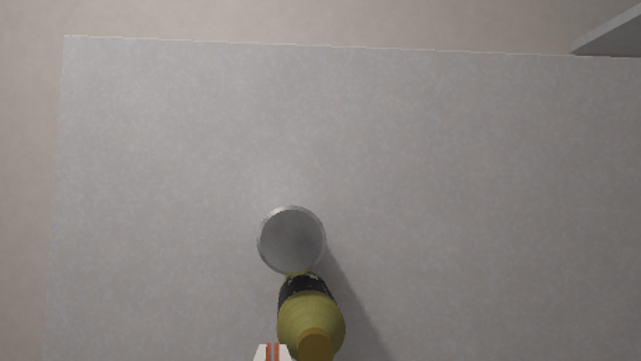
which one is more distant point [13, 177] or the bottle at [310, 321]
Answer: point [13, 177]
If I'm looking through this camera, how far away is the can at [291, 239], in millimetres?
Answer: 288
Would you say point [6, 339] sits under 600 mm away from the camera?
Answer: no
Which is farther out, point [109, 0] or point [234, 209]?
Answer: point [109, 0]
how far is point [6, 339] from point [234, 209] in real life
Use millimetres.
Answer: 1478
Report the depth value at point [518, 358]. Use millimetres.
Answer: 432
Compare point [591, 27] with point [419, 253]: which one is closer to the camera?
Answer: point [419, 253]
